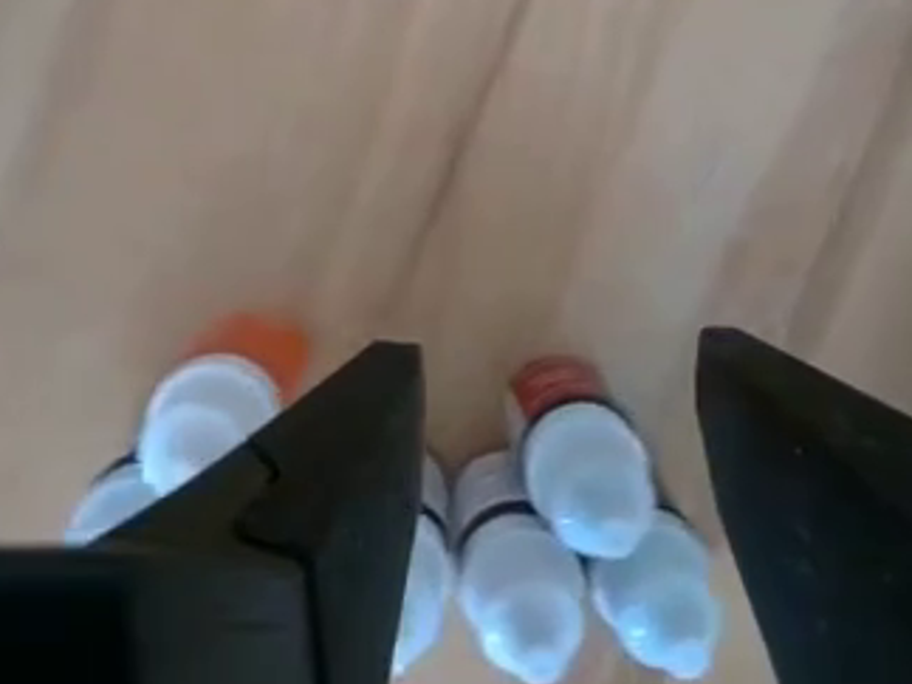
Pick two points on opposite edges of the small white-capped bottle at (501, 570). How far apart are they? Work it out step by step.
Real size ≈ 1.7 cm
Edges: (460, 573), (578, 565)
Size in the image = √((578 − 460)² + (573 − 565)²) = 118 px
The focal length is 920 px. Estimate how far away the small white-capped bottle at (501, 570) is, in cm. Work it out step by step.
Distance from the camera = focal length × real size / size in the image = 920 × 1.7 / 118 = 13.3 cm
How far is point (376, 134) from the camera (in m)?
0.153
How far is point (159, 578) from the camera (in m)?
0.038
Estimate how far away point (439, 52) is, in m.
0.152
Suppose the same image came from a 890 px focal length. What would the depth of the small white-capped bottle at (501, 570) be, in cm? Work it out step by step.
Distance from the camera = focal length × real size / size in the image = 890 × 1.7 / 118 = 12.8 cm
